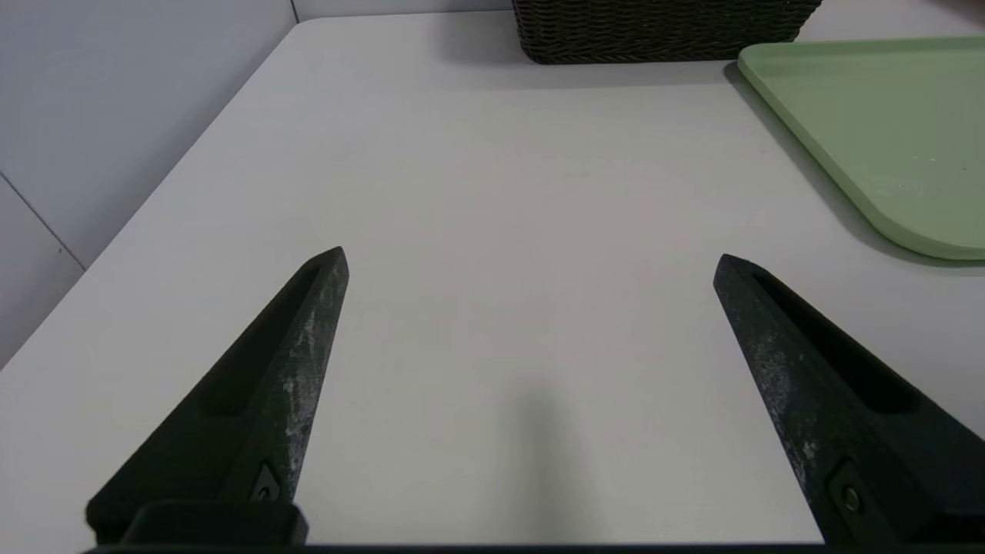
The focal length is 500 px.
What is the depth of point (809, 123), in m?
0.344
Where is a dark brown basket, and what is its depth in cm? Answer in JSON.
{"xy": [575, 31], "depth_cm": 41.1}
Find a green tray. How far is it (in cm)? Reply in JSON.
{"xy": [877, 101], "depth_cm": 36.3}
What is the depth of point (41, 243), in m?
0.265
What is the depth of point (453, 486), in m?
0.178
